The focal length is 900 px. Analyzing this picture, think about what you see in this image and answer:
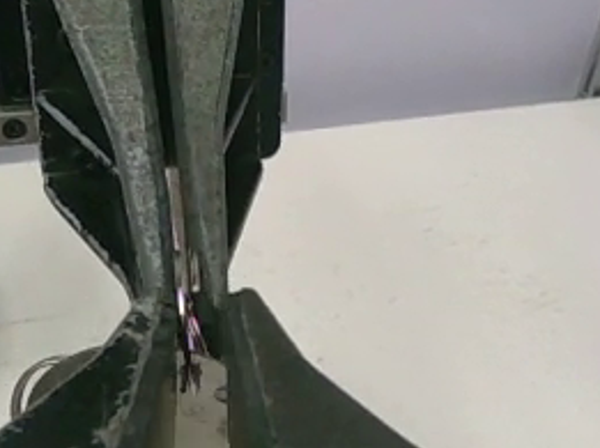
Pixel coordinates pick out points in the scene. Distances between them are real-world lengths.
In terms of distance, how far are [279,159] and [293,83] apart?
112 millimetres

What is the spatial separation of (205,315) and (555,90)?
0.96 metres

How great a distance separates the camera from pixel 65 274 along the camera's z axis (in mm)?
710

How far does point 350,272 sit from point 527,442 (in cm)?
19.5

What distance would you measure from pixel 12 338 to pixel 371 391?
10.49 inches

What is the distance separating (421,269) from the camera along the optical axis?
75.6 centimetres

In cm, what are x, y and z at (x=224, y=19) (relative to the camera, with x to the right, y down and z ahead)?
(-1.5, -3.9, 17.1)

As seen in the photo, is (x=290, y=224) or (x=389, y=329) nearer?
(x=389, y=329)

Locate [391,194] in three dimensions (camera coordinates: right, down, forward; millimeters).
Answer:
(82, -28, 830)

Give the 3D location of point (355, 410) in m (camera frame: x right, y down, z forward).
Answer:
(0.006, 0.020, 0.097)

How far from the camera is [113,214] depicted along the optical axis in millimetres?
192

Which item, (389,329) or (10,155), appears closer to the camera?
(389,329)

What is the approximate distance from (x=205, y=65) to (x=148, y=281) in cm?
4.3

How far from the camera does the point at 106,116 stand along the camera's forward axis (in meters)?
0.16

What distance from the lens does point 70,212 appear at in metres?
0.20

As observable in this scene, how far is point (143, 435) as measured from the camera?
8.9cm

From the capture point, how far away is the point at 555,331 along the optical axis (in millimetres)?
714

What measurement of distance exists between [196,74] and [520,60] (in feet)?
2.93

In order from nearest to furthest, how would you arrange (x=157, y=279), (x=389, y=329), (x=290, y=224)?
1. (x=157, y=279)
2. (x=389, y=329)
3. (x=290, y=224)

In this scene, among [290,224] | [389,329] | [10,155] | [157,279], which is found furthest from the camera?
[10,155]

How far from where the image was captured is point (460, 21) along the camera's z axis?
0.95m

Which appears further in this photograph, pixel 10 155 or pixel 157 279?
pixel 10 155

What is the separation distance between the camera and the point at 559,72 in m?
1.03
